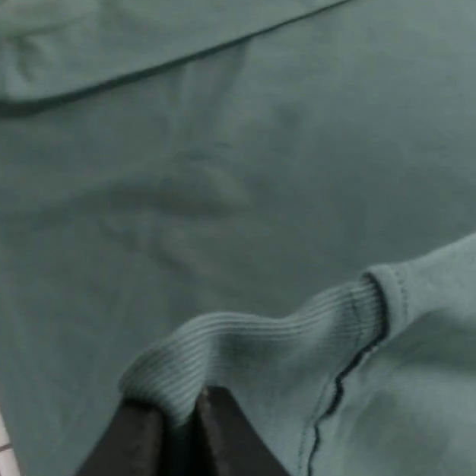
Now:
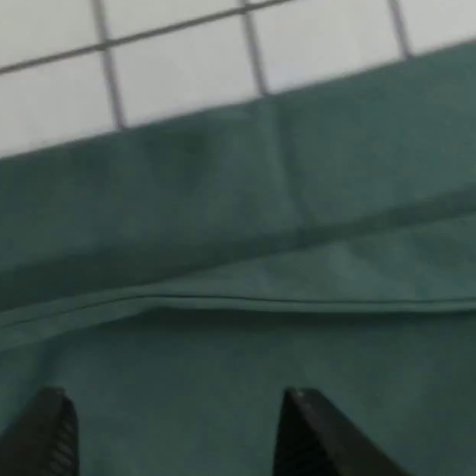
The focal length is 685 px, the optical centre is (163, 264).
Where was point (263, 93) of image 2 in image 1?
out of view
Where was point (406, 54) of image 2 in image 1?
out of view
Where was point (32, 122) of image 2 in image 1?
out of view
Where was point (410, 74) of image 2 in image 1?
out of view
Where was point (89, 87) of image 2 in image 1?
out of view
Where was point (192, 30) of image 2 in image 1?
out of view
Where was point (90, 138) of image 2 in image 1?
out of view
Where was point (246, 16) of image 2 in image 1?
out of view
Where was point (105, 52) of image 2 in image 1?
out of view
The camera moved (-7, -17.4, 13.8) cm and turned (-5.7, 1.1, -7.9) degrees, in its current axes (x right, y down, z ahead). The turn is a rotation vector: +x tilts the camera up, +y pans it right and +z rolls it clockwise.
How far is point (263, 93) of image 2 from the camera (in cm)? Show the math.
Match in image 1: out of view, so can't triangulate
Depth by eye ~ 21.7 cm
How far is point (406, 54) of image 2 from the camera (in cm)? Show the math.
Match in image 1: out of view, so can't triangulate
Depth by eye ~ 21.7 cm
